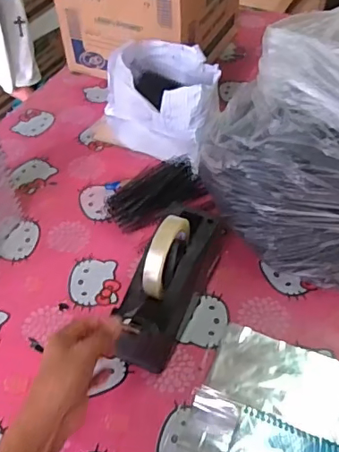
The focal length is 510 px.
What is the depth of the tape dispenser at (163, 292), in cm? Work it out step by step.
Edge pixels: (202, 212), (128, 364)
Actual size ≈ 21.6 cm
Apparent size = sqrt((202 - 128)^2 + (364 - 212)^2) = 169 px
Distance = focal length * actual size / apparent size = 510 * 21.6 / 169 = 65.2 cm
